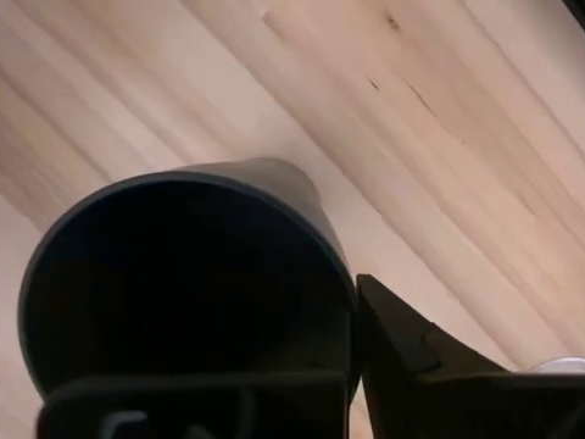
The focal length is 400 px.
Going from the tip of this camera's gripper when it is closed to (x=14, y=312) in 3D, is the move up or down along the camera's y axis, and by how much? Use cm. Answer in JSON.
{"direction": "down", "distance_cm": 3.7}

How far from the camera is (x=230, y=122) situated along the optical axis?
0.702 ft

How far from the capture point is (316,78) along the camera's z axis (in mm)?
206

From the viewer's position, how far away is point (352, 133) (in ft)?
0.688

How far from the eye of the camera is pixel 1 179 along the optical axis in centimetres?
23.2

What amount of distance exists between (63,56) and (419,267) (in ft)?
0.735

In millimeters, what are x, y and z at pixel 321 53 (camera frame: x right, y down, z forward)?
(15, -86, 203)

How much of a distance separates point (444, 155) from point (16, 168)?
237 millimetres

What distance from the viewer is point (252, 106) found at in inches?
8.32

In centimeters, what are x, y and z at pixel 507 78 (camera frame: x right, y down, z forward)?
(11.2, -7.3, 19.7)

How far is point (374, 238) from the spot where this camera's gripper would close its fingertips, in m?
0.115

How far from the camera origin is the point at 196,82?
212mm

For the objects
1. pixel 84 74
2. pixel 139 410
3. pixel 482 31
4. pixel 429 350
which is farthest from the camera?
pixel 84 74

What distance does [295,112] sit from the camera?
8.28 inches

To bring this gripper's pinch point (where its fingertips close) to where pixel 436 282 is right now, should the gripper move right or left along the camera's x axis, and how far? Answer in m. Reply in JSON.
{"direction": "right", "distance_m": 0.065}

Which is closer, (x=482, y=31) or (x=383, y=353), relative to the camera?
(x=383, y=353)

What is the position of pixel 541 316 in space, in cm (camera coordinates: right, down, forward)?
(14.6, 5.7, 21.9)

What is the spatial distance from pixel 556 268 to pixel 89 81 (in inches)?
10.93

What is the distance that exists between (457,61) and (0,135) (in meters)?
0.250

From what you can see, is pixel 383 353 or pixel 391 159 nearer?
pixel 383 353

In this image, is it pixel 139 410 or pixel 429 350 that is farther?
pixel 429 350

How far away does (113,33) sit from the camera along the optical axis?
211 mm

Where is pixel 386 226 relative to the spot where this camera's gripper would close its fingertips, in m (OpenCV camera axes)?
(0.035, -0.015, 0.109)

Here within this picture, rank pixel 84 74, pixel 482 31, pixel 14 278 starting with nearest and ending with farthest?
pixel 482 31
pixel 84 74
pixel 14 278

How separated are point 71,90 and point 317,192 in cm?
14.3

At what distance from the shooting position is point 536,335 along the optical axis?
221mm
